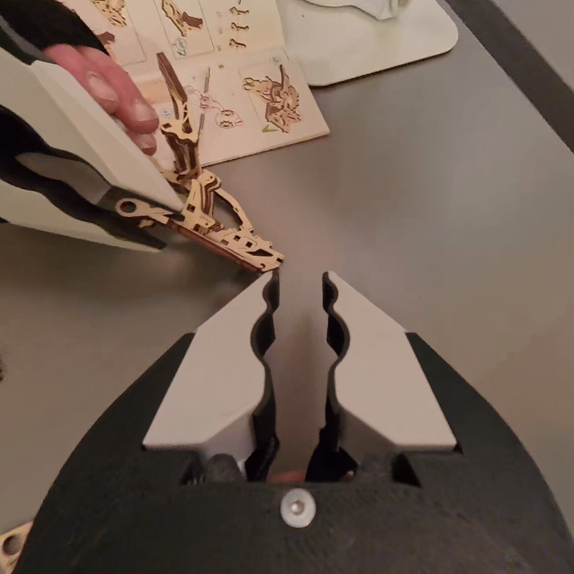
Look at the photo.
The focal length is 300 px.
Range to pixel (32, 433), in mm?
roughly 151 mm

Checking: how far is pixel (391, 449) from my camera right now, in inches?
roughly 2.4 in

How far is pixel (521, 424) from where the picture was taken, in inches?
roughly 6.2 in

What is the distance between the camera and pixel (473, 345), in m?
roughly 0.173 m

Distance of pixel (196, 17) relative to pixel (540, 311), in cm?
roughly 31.1 cm

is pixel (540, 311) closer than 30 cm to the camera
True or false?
true

